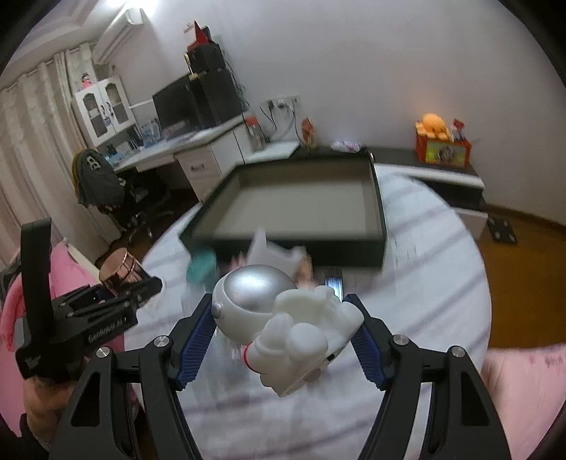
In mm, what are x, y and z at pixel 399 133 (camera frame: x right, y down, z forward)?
(758, -682, 1088)

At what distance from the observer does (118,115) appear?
1.556 meters

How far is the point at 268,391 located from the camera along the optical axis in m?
0.169

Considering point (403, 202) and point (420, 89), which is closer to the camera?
point (403, 202)

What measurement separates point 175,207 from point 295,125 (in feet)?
4.897

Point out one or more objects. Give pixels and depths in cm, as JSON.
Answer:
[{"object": "white astronaut figurine", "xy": [283, 318], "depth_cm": 8.2}, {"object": "white desk", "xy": [198, 152], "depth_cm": 112.1}, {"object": "monitor", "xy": [175, 103], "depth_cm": 131.0}, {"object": "teal container", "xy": [202, 267], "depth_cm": 26.4}]

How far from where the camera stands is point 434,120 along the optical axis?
786 mm

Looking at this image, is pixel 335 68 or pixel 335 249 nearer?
pixel 335 249

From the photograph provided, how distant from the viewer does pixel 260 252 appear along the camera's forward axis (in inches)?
8.25

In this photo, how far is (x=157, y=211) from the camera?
80.18 inches

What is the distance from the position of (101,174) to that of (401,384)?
1.891 meters

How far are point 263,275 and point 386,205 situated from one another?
28.4 centimetres

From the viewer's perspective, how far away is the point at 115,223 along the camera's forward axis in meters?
1.987

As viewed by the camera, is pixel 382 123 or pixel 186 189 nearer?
pixel 382 123

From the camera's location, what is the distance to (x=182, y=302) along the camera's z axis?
10.66 inches

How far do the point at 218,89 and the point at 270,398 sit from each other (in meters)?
1.484

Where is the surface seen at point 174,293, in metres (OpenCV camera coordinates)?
(-0.154, 0.075, 0.289)

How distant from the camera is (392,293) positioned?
0.211 metres
